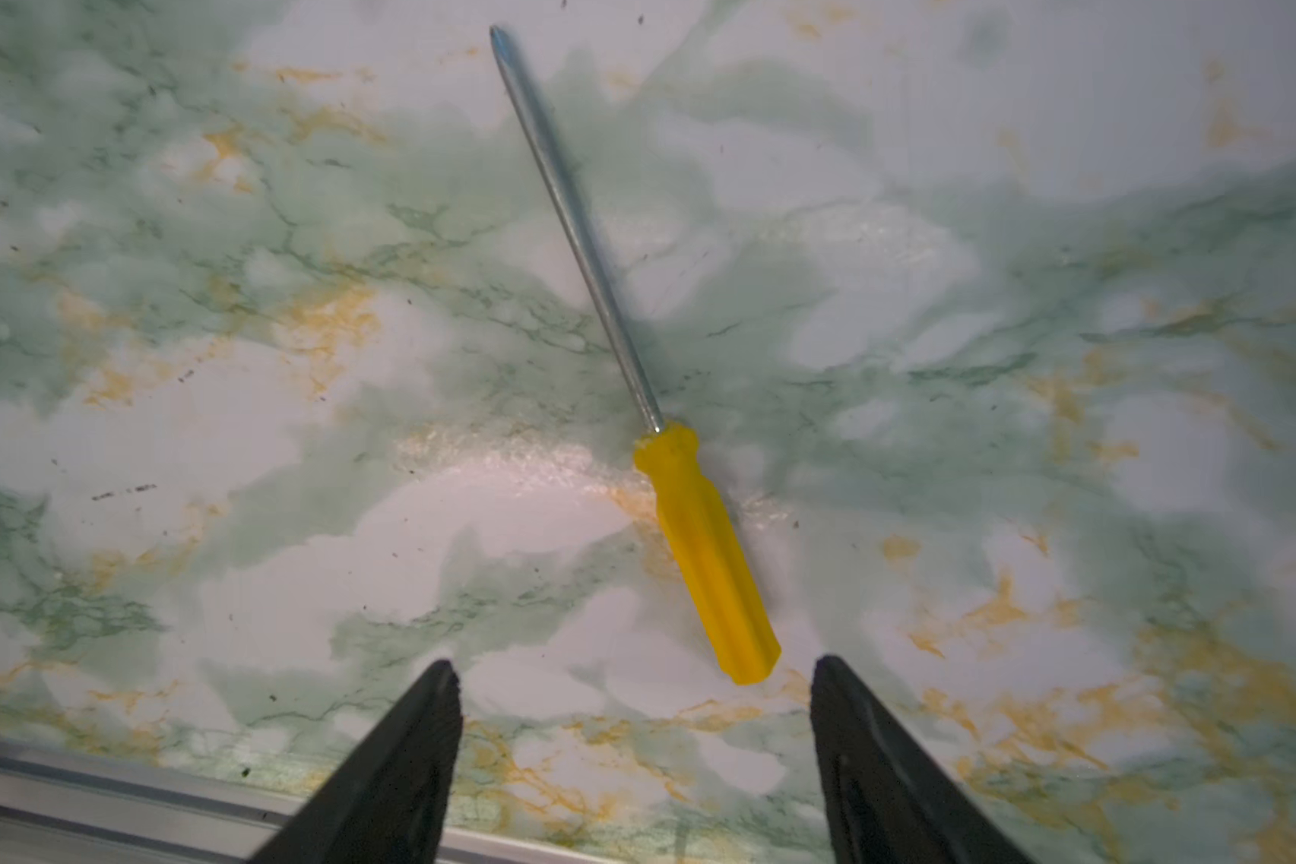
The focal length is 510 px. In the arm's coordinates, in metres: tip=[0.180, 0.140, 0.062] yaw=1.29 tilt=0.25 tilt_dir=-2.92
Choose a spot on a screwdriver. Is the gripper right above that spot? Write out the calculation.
Screwdriver: at (695, 523)
Where the gripper would land: (627, 543)
Offset right in the image ≈ 0.018 m
Offset up in the image ≈ 0.014 m
Image right, in the arm's axes = (cos(yaw), sin(yaw)) = (cos(1.29), sin(1.29)) = (0.277, 0.961)
Image up, in the arm's axes = (-sin(yaw), cos(yaw)) = (-0.961, 0.277)
Move = offset right * image right + offset up * image up = 0.018 * (0.277, 0.961) + 0.014 * (-0.961, 0.277) = (-0.008, 0.021) m
New position = tip + move = (0.180, 0.140) + (-0.008, 0.021) = (0.172, 0.161) m
Distance to move = sqrt((-0.008)^2 + 0.021^2) = 0.022 m
Lined up (within 0.02 m)? 0.022 >= 0.02, so no
